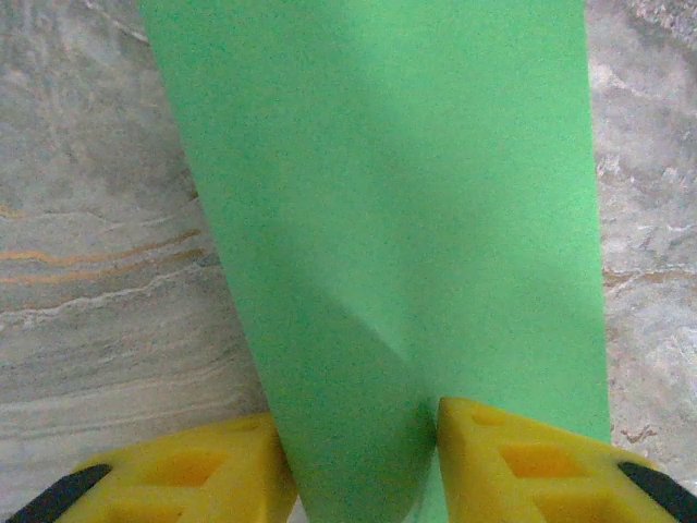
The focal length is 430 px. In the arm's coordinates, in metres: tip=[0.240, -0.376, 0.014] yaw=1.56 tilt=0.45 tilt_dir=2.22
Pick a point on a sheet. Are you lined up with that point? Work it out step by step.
Sheet: pixel (403, 197)
Spot straight below the gripper: (359, 423)
Gap right in the image: about 0.007 m
Gap up in the image: about 0.049 m
Image right, in the arm's axes = (cos(yaw), sin(yaw)) = (cos(1.56), sin(1.56)) = (0.011, 1.000)
Image up, in the arm's axes = (-sin(yaw), cos(yaw)) = (-1.000, 0.011)
Move = gap right * image right + gap up * image up = 0.007 * (0.011, 1.000) + 0.049 * (-1.000, 0.011) = (-0.049, 0.008) m
Goal = tip + move = (0.240, -0.376) + (-0.049, 0.008) = (0.191, -0.368) m
Distance to move = sqrt((-0.049)^2 + 0.008^2) = 0.050 m
Lined up (within 0.02 m)? 0.050 >= 0.02, so no
